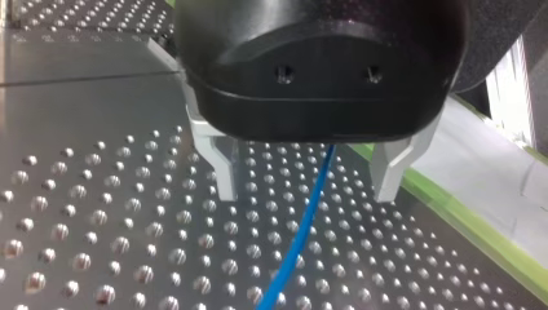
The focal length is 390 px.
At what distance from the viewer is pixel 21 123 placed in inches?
9.01

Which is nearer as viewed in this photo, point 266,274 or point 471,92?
point 266,274

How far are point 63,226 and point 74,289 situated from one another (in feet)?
0.116

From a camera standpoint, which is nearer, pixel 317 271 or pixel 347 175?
pixel 317 271

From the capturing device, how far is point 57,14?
0.340 metres

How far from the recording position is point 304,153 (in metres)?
0.336

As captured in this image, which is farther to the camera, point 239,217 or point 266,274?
point 239,217

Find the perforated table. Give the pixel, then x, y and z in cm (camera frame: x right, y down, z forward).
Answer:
[97, 226], at (-9.0, 3.0, 19.7)

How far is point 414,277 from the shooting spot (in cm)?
26.9

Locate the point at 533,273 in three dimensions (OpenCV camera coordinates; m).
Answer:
(0.222, 0.092, 0.342)

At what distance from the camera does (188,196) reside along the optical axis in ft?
0.785

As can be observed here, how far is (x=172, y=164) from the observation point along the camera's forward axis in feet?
0.845

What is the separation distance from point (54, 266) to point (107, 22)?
0.272m

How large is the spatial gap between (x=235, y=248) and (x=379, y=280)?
9.9cm

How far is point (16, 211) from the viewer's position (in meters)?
0.185

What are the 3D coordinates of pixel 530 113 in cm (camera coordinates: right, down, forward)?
(45.1, -9.7, 70.5)

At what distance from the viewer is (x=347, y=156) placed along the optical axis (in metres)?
0.362

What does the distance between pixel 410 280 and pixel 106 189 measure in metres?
0.200
